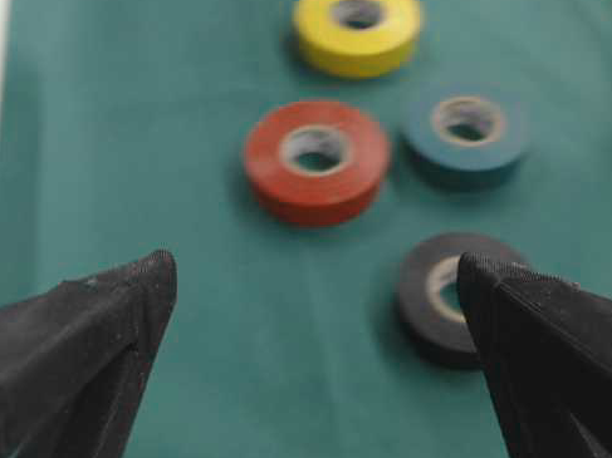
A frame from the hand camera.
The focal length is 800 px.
Find the true width of the red roll. I need it in cm. Reply in plain English.
Answer:
The red roll is approximately 7.4 cm in width.
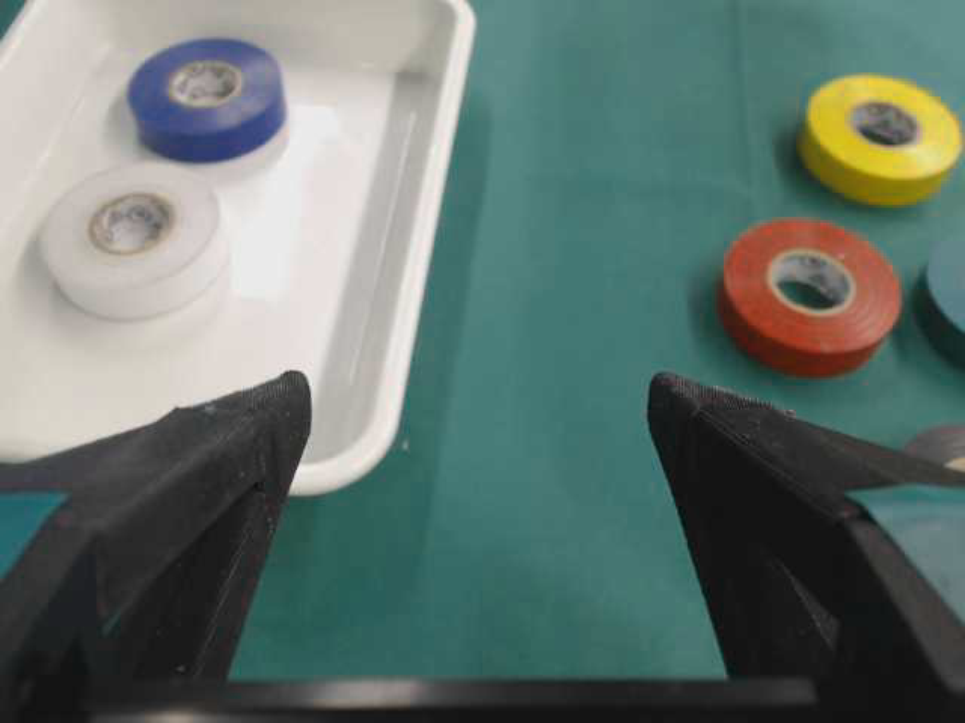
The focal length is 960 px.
Find the true width of the white tape roll seen at [131, 244]. I need it in cm. Reply in plain English.
Answer:
The white tape roll seen at [131, 244] is approximately 7.2 cm in width.
